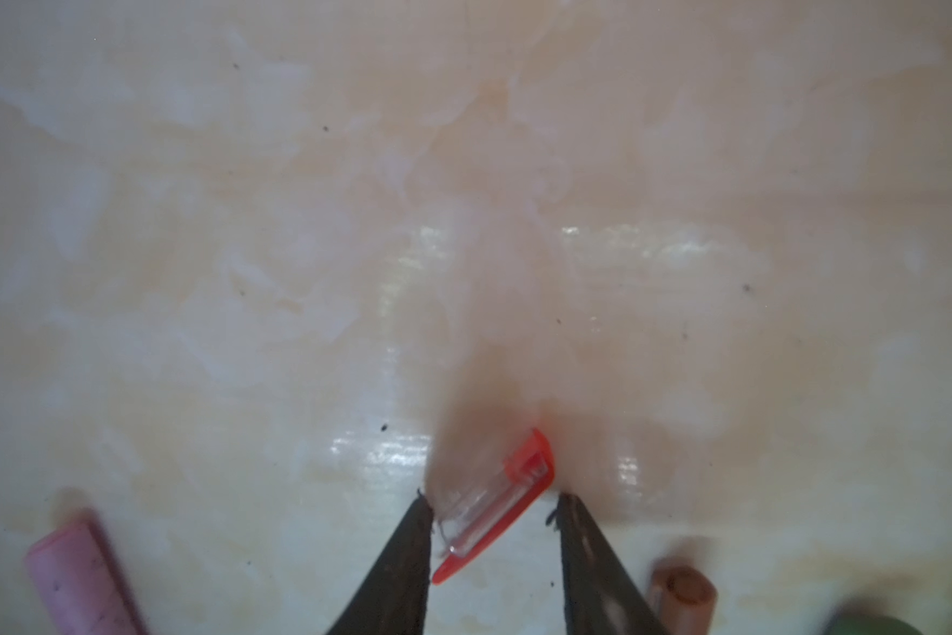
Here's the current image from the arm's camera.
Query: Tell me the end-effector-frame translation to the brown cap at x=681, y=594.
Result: 48 mm right, then 14 mm down, then 11 mm back
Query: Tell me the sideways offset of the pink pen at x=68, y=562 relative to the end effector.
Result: 118 mm left
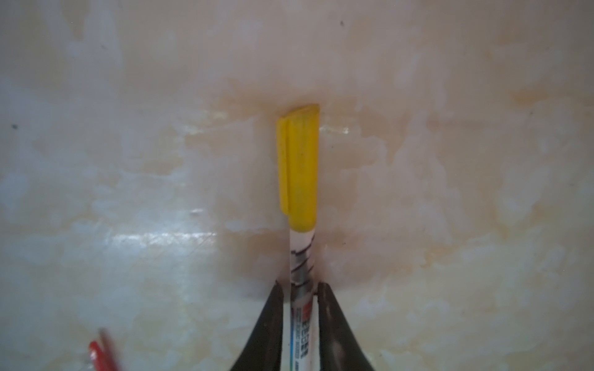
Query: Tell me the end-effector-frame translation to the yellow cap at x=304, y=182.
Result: 3 mm right, then 53 mm up, then 4 mm forward
